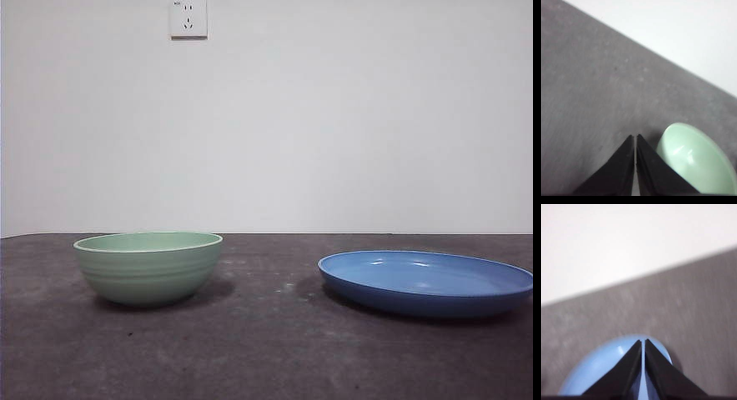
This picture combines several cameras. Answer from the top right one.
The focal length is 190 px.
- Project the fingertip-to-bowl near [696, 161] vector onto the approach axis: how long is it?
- 17.2 centimeters
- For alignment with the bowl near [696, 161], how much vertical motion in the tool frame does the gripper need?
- 15.9 centimeters down
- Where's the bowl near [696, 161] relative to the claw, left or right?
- Right
